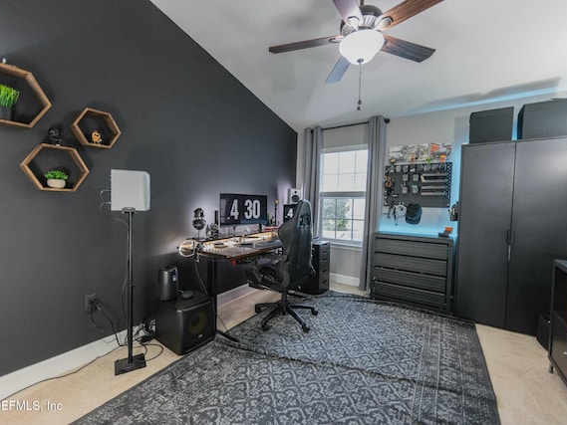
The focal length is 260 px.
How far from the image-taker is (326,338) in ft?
7.49

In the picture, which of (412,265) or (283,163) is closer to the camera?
(412,265)

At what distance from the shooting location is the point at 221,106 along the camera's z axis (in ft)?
9.42

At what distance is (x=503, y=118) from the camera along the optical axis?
2.63m

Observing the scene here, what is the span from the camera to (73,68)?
5.65 feet

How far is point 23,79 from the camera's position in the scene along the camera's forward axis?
151 centimetres

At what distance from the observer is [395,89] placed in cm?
291

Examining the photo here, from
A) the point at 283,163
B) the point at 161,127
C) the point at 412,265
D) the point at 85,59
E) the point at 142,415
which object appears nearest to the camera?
the point at 142,415

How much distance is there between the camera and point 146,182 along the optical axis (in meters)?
1.74

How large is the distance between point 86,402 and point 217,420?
0.80 meters

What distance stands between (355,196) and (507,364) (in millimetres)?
2367

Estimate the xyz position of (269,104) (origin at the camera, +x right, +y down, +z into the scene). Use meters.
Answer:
(-0.20, -1.48, 3.50)

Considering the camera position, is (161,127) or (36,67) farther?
(161,127)

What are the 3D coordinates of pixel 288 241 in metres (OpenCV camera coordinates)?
(0.04, 0.26, 2.32)

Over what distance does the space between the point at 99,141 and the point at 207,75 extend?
1.40 meters

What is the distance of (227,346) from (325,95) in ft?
9.50

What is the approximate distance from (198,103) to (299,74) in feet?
3.72

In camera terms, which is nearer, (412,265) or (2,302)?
(2,302)

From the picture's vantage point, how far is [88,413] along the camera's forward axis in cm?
136

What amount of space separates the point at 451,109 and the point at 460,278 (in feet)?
6.37

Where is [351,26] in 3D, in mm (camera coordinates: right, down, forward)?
(407, -1136, 1591)

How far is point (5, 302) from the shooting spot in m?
1.48

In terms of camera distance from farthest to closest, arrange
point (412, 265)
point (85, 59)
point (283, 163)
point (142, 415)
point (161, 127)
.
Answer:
point (283, 163), point (412, 265), point (161, 127), point (85, 59), point (142, 415)
